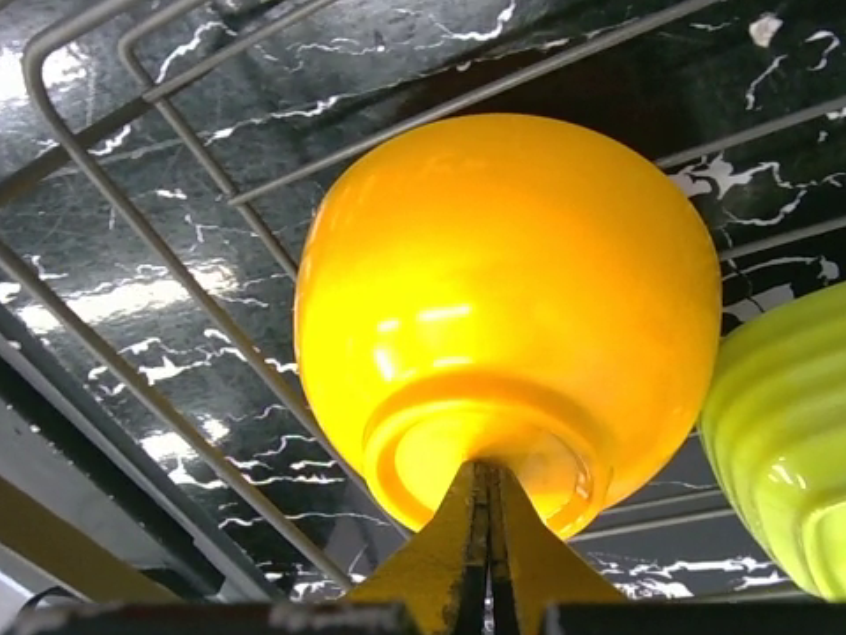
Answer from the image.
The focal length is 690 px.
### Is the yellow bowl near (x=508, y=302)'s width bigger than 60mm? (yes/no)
Yes

